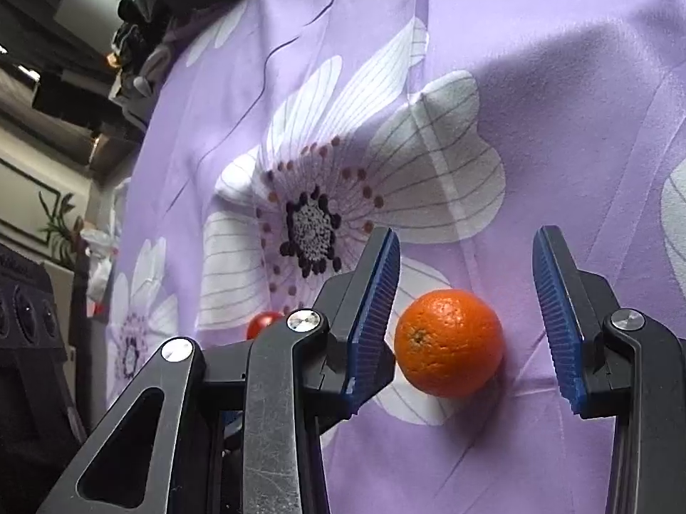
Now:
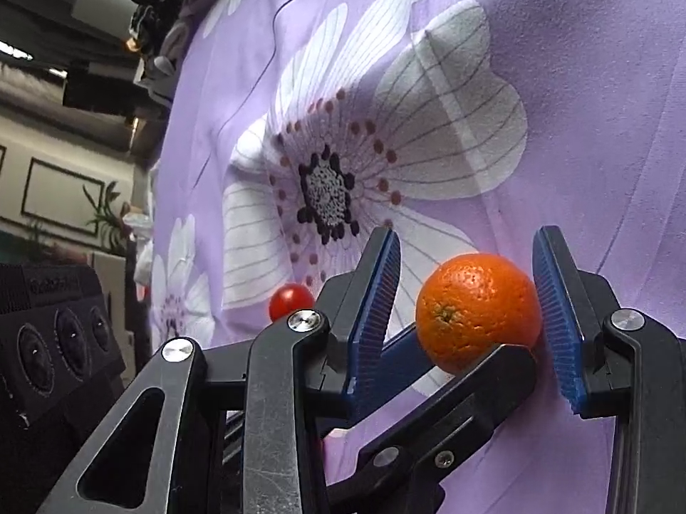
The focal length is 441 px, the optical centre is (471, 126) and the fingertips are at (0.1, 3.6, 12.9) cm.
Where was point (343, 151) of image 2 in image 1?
[332, 193]
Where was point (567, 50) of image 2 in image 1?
[545, 123]
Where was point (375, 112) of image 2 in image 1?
[367, 161]
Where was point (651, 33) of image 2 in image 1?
[617, 113]
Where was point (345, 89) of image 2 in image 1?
[340, 137]
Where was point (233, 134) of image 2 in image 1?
[216, 165]
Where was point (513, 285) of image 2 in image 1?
[476, 315]
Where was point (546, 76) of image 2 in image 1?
[525, 143]
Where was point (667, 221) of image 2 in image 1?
[621, 266]
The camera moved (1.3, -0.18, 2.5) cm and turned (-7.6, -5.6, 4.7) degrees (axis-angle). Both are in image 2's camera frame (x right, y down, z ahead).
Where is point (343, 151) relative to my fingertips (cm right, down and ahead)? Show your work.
In image 1: (332, 193)
Lens distortion: small
Without the rotation = (332, 193) rotated by (7.6, 5.6, -4.7) degrees = (383, 142)
Disparity in x = 383 - 343 = 40 px
Pixels from centre = 383 - 471 = -88 px
Depth = (focal length × move right - pixels from centre × move ahead) / disparity = (441 × 1.3 - (-88) × 2.5) / 40 = (573.3 - (-220)) / 40 = 793.3 / 40 = 19.8 cm
Right of the camera ≈ -6.0 cm
Down from the camera ≈ 1.2 cm
Offset = (right, down, depth) - fingertips = (-6.0, 1.2, 19.8) - (0.1, 3.6, 12.9) = (-6.1, -2.4, 6.9) cm
Between the fingers? no
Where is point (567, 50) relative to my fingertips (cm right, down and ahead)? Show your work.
In image 1: (545, 123)
Lens distortion: too large to triangulate
Depth by eye ≈ 14.6 cm
Right of the camera = (x - centre x) × depth / focal length = (567 - 471) × 14.6 / 441 = 3.2 cm
Down from the camera = (y - centre y) × depth / focal length = (50 - 126) × 14.6 / 441 = -2.5 cm
Offset = (right, down, depth) - fingertips = (3.2, -2.5, 14.6) - (0.1, 3.6, 12.9) = (3.1, -6.1, 1.7) cm
Between the fingers? no
